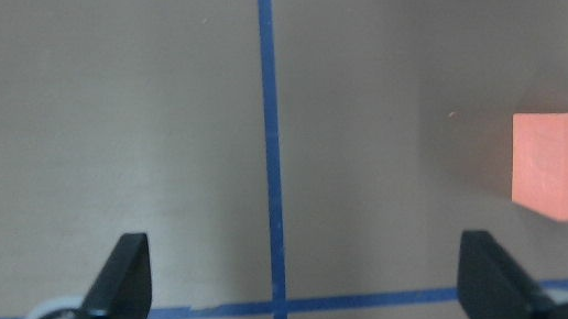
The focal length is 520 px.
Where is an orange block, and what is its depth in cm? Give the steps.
Location: (561, 149)
Endpoints: (560, 113), (560, 220)
Size in the image = 220 - 113 = 107 px
Real size ≈ 6.6 cm
Depth = focal length × real size / size in the image = 520 × 6.6 / 107 = 32.1 cm
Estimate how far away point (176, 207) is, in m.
0.37
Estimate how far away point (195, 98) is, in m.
0.37
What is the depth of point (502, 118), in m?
0.37
